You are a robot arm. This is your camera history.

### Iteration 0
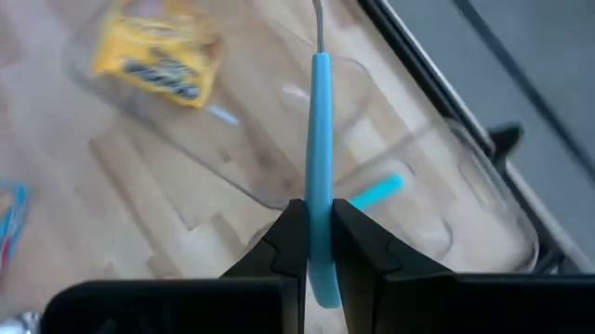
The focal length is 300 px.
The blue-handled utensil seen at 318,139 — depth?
0.107 m
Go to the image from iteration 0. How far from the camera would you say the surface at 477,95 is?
1.426 m

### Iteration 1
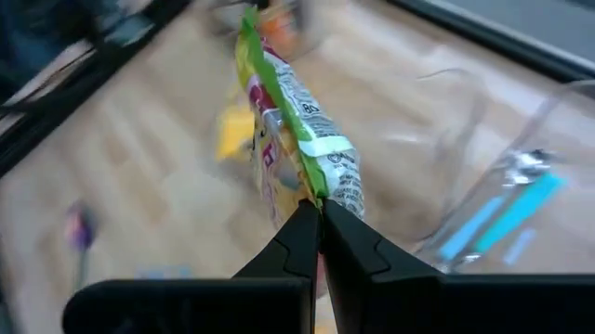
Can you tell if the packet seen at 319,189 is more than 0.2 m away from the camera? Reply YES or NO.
NO
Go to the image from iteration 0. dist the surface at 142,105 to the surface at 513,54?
1.763 m
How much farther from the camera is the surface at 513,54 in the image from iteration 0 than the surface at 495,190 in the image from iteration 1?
1.171 m

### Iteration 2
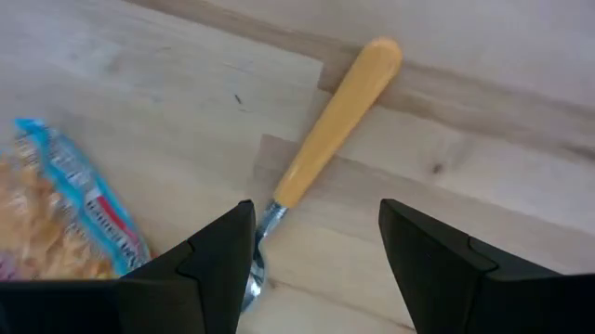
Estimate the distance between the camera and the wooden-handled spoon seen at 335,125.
0.152 m
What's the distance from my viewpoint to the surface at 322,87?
0.153 m
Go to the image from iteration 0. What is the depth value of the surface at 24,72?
0.359 m

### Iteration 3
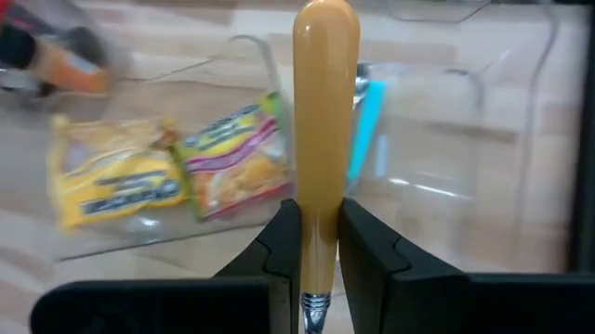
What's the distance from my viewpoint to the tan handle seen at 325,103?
0.087 m

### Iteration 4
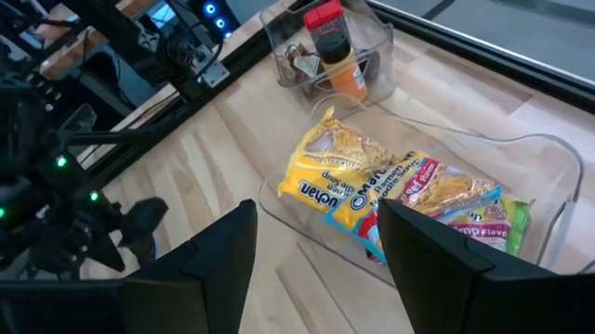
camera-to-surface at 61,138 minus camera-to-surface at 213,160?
-0.184 m
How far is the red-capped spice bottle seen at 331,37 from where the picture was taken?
0.418 m
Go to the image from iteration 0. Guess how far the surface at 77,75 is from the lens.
0.366 m
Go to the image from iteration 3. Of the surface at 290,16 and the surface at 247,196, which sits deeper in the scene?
the surface at 290,16
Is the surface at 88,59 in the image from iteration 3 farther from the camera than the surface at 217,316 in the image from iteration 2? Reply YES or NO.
YES
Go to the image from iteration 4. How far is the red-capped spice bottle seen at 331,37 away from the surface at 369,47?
0.152 m
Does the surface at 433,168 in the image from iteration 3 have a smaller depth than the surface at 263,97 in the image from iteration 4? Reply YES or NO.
YES
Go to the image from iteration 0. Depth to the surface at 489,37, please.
1.501 m
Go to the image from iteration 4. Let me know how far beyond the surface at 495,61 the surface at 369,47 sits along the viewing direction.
0.133 m
